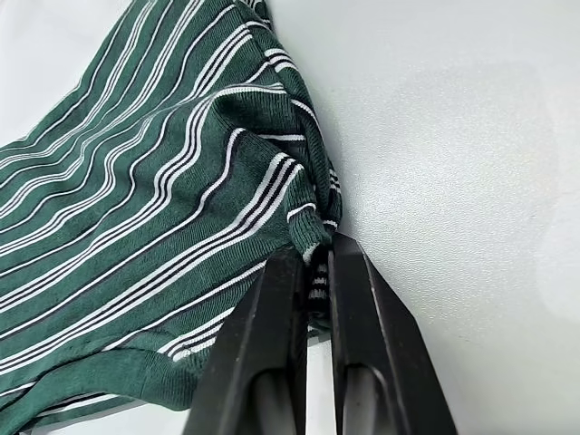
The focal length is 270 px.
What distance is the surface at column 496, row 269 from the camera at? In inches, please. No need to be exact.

Around 3 in.

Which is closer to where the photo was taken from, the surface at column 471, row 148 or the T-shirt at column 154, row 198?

The surface at column 471, row 148 is closer.

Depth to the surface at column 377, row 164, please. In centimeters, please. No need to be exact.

About 10 cm.

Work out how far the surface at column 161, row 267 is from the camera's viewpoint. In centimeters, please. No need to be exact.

Roughly 13 cm from the viewpoint.

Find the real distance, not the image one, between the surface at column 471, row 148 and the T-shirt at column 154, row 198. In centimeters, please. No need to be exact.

14 cm or so.

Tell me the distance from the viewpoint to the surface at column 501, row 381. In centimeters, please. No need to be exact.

Depth: 8 cm.

